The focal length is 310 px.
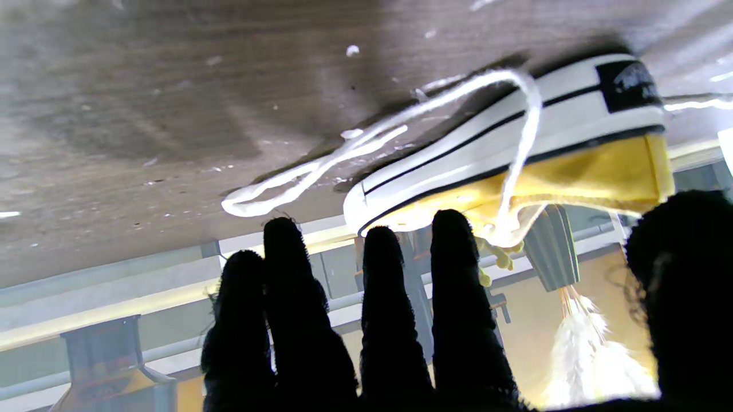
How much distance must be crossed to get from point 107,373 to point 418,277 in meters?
0.52

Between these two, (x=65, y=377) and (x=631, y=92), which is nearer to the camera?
(x=631, y=92)

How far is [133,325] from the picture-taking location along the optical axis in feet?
1.62

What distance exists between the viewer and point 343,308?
558mm

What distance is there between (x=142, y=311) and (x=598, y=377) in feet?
2.79

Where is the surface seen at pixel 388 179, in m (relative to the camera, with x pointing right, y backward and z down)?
(0.017, -0.219, -0.022)

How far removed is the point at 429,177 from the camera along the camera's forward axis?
0.19 meters

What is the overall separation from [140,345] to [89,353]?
0.240ft

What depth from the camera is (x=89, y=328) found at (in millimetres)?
483

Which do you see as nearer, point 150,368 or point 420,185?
point 420,185

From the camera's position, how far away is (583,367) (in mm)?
620

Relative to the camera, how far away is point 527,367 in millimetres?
601

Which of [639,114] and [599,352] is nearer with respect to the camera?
[639,114]

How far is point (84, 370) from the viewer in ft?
1.55

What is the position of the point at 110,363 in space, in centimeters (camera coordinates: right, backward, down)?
(-39.5, -48.0, 23.7)

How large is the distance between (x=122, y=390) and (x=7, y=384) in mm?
164

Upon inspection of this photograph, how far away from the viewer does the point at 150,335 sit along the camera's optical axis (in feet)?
1.63
